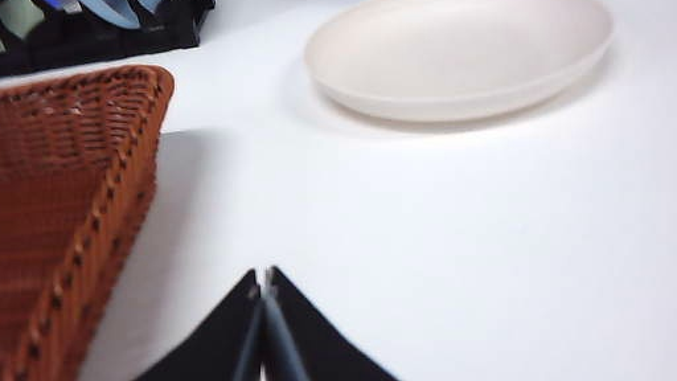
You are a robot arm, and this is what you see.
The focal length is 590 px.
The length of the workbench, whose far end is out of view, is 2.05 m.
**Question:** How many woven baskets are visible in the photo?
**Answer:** There is one woven basket.

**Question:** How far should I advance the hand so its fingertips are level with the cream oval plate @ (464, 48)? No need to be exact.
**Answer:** Around 0.34 m.

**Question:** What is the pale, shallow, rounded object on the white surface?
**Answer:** It is a plate or shallow dish.

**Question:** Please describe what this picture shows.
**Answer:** The picture shows a white surface holding a brown woven basket, a pale shallow dish and part of a black rack, with the dark tips of a gripper at the lower edge.

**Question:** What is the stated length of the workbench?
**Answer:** 2.05 m

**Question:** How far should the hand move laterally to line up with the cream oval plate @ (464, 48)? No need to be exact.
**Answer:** 0.15 m right.

